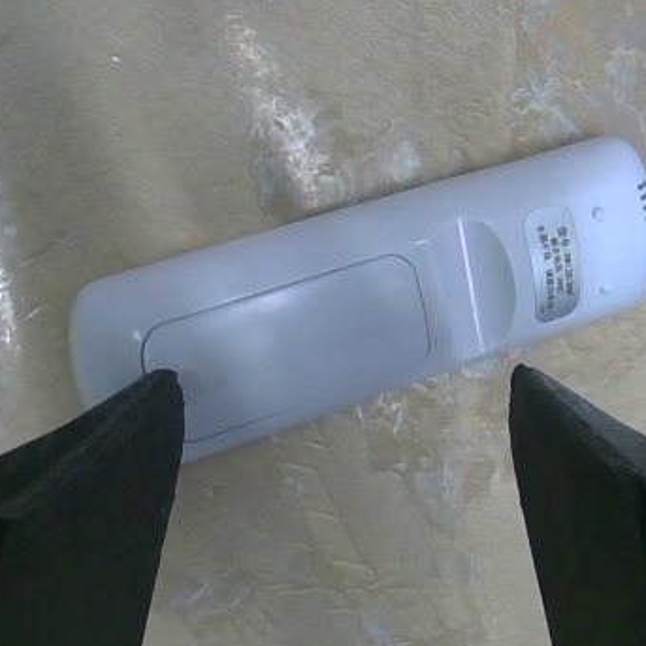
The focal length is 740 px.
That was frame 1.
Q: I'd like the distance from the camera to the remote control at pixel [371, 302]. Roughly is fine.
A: The distance from the camera to the remote control at pixel [371, 302] comes out to 162 millimetres.
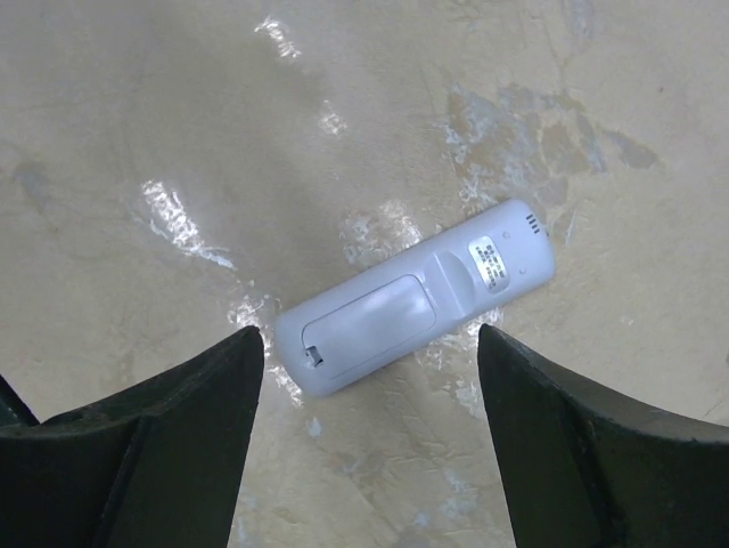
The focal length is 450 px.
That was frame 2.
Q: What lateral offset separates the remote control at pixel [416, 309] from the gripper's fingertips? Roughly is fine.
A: In the left-right direction, the remote control at pixel [416, 309] is displaced from the claw by 21 millimetres to the right.
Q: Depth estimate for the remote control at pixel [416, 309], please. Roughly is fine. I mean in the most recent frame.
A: The camera sees the remote control at pixel [416, 309] at a depth of 210 millimetres.
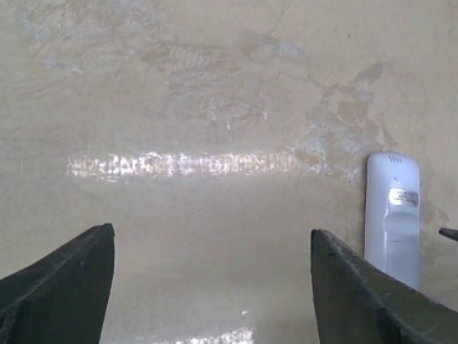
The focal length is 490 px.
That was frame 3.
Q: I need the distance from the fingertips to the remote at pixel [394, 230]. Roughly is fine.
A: Distance from the fingertips to the remote at pixel [394, 230]: 246 millimetres.
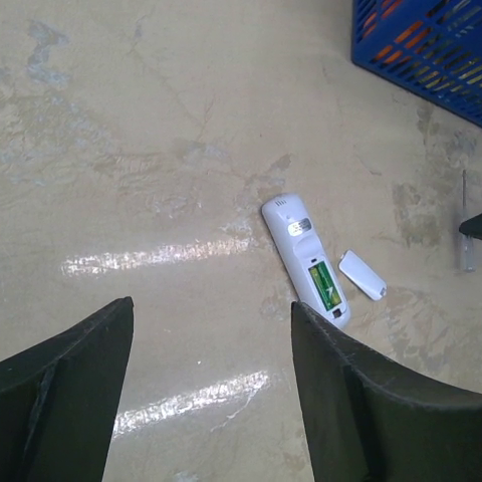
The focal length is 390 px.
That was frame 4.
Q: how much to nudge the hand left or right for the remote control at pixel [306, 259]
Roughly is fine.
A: To line the gripper up with the remote control at pixel [306, 259], it needs to move 80 millimetres to the right.
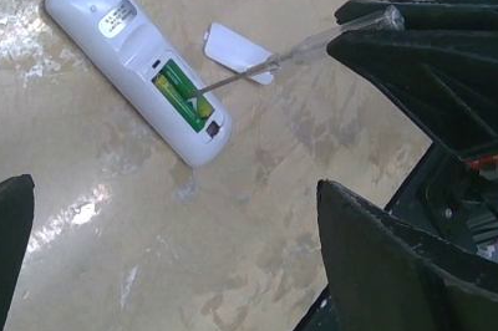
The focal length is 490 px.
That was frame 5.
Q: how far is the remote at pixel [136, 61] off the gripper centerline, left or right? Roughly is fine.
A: The lateral move that lines the hand up with the remote at pixel [136, 61] is 28 millimetres to the left.
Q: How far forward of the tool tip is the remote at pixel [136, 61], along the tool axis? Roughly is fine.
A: Projected onto the approach axis, the distance from the fingertips to the remote at pixel [136, 61] comes to 128 millimetres.
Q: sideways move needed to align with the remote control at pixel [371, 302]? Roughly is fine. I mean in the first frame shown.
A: Measured left/right from the fingertips, the remote control at pixel [371, 302] sits 7 millimetres to the right.
